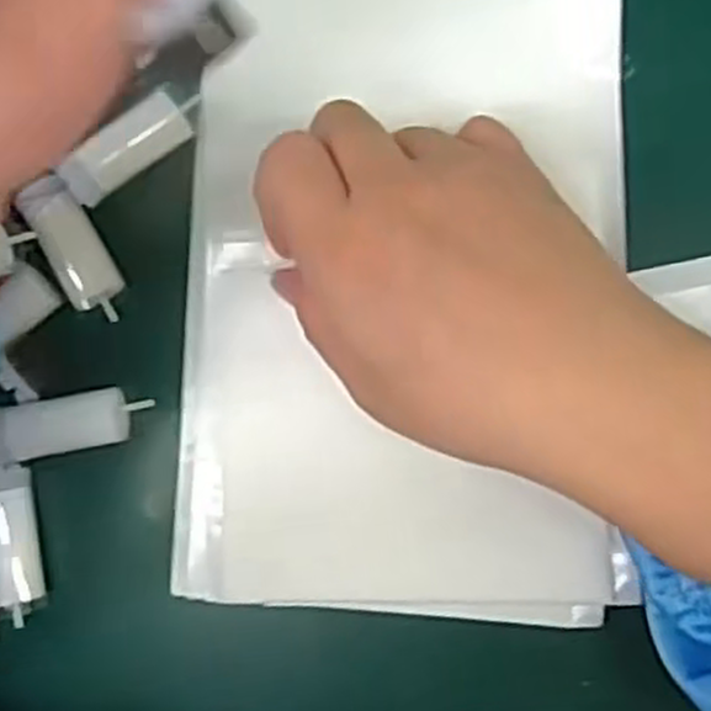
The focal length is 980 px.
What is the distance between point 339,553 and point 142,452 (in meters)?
0.089

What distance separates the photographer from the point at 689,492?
0.257 metres

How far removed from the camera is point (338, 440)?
35.7 cm

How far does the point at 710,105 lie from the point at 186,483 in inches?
9.14

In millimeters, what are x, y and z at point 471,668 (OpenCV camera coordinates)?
(43, 115, 370)

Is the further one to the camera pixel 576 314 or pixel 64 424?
pixel 64 424

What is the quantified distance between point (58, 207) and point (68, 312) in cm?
3.8

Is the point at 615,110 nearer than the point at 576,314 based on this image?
No

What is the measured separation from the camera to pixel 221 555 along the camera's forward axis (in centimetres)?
35.3

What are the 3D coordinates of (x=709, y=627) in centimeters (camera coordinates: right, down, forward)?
(9.9, 7.6, 28.3)

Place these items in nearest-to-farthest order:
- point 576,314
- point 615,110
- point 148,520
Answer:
point 576,314 → point 615,110 → point 148,520

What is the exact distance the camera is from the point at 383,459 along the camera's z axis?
35.7 centimetres

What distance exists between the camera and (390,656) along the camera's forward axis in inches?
14.85

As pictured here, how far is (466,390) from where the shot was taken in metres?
0.268

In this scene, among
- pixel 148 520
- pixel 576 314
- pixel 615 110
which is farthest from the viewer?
pixel 148 520

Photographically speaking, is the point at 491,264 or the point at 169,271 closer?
the point at 491,264

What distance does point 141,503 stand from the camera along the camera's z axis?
0.384 meters

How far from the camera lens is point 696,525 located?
259 mm

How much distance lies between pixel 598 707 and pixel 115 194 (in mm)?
251

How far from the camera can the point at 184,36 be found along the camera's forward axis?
0.197 metres

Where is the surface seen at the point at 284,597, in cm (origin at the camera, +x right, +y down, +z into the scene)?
(-2.6, 8.6, 35.4)

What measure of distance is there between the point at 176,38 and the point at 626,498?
16.3cm

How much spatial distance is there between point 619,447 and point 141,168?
195mm
